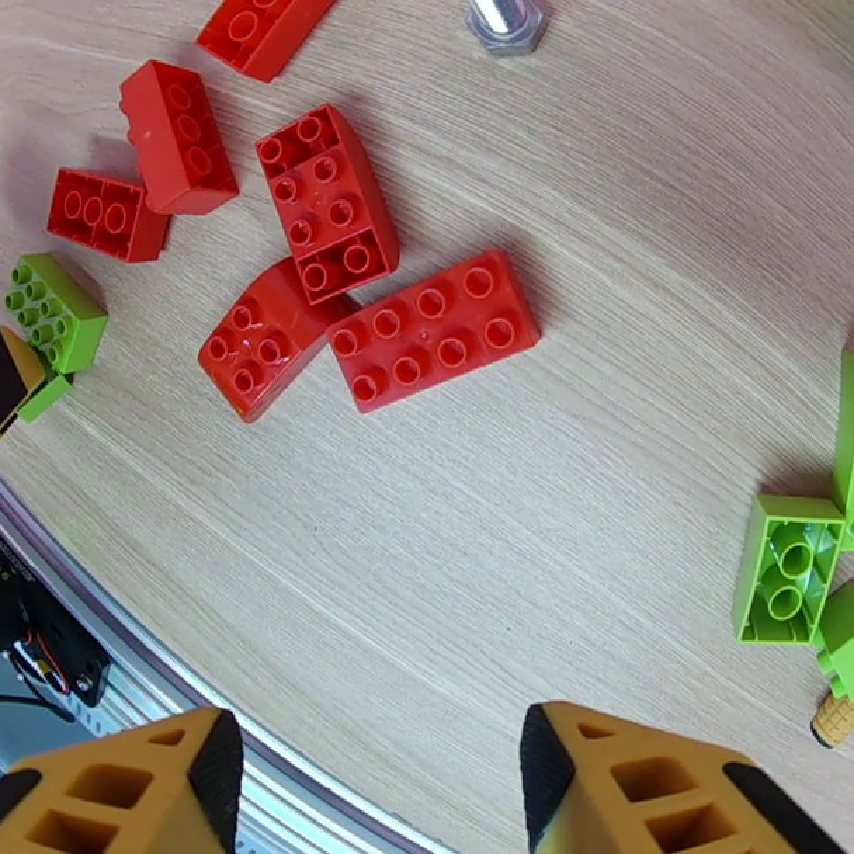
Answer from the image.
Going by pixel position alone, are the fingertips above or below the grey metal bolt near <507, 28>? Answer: In the image, the fingertips are below the grey metal bolt near <507, 28>.
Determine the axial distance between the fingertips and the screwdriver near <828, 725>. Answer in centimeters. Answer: In the gripper's forward direction, the gap from the tips to the screwdriver near <828, 725> measures 2.9 cm.
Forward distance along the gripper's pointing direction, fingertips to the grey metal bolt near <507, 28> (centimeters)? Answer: Only counting the approach direction, the grey metal bolt near <507, 28> is forward of the fingertip plane by 13.4 cm.
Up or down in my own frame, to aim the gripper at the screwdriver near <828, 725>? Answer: In the gripper's frame, the vertical direction toward the screwdriver near <828, 725> is down.
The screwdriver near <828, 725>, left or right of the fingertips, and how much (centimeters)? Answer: In the left-right direction, the screwdriver near <828, 725> is displaced from the claw by 17.8 cm right.
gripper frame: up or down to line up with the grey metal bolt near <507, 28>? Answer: To aim directly at the grey metal bolt near <507, 28>, the end effector must shift, in its own frame, up.
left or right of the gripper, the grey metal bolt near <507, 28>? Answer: To bring the tool in line with the grey metal bolt near <507, 28>, nudge it right.
